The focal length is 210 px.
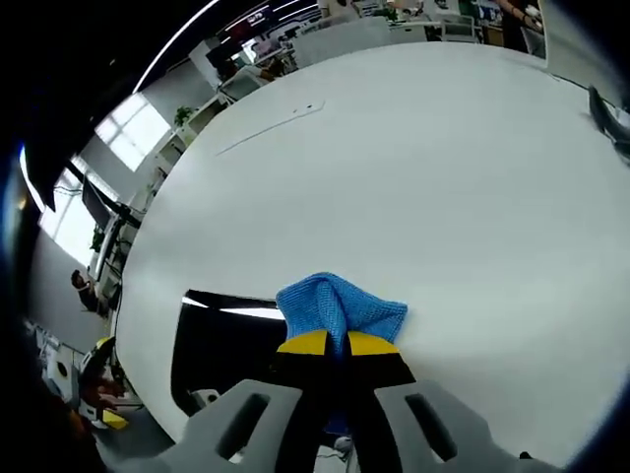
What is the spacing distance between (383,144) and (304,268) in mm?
169

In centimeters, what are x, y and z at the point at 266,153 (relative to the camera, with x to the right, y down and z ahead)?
(-10.1, -14.8, 32.3)

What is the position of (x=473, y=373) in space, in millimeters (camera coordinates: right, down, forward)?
(96, 87, 86)

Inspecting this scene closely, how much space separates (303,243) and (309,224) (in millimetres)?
22

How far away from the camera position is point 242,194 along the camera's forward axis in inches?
11.12

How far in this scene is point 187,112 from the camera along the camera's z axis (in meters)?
3.015

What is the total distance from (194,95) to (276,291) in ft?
18.656

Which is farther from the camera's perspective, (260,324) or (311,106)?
(311,106)

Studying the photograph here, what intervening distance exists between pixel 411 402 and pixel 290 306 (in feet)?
0.309

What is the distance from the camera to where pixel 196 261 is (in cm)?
25.2

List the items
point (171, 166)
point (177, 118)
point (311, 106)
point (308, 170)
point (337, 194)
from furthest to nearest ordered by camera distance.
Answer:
point (171, 166) > point (177, 118) > point (311, 106) > point (308, 170) > point (337, 194)

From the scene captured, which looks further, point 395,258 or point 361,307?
point 395,258

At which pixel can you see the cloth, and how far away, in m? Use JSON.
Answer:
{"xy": [340, 307], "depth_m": 0.113}

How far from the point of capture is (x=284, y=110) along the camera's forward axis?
1.345ft

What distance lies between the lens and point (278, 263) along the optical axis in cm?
19.2

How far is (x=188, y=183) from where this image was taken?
1.443 feet

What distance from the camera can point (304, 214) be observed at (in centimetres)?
21.0

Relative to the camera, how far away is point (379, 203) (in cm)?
18.1
